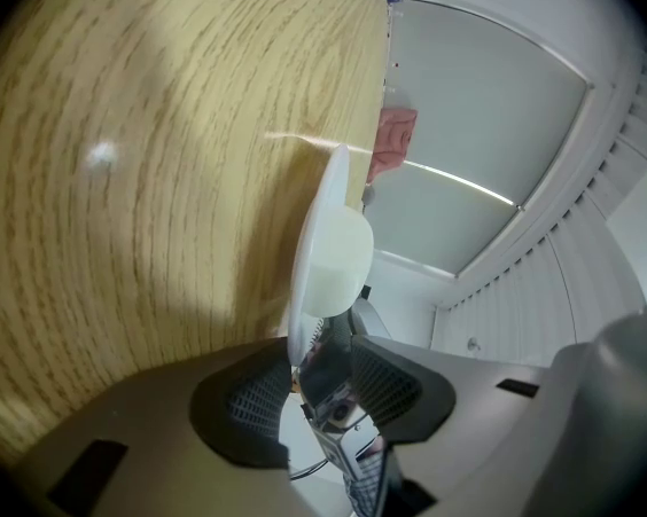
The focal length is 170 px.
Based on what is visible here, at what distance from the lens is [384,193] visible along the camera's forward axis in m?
2.142

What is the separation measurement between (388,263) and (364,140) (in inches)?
113.89

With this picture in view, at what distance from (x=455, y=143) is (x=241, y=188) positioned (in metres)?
2.199

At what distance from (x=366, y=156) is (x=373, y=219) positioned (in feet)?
8.037

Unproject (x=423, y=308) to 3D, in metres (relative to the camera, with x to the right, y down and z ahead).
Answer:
(2.070, 1.055, 3.211)

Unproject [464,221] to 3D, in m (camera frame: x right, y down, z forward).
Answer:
(1.888, -0.485, 1.913)

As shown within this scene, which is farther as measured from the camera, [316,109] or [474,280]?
[474,280]

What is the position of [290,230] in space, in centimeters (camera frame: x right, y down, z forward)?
(-1.8, -1.5, 9.3)

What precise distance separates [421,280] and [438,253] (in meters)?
0.595

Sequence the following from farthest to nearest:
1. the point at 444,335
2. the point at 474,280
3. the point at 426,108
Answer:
the point at 444,335 → the point at 474,280 → the point at 426,108

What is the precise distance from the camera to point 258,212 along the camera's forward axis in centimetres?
6.1

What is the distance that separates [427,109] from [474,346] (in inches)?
107.33

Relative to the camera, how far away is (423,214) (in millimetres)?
2136

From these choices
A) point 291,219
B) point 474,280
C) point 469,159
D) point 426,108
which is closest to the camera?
point 291,219

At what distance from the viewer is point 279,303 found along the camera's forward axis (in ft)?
0.365

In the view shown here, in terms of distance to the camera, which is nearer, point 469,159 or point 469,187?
point 469,159

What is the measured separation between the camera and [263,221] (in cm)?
6.6

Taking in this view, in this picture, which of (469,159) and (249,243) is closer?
(249,243)

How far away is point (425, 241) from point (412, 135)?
157.3cm

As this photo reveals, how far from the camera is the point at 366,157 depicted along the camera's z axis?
0.894ft

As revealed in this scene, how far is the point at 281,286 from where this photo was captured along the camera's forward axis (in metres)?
0.106

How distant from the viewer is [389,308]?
3.246 meters

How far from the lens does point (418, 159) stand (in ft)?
5.345
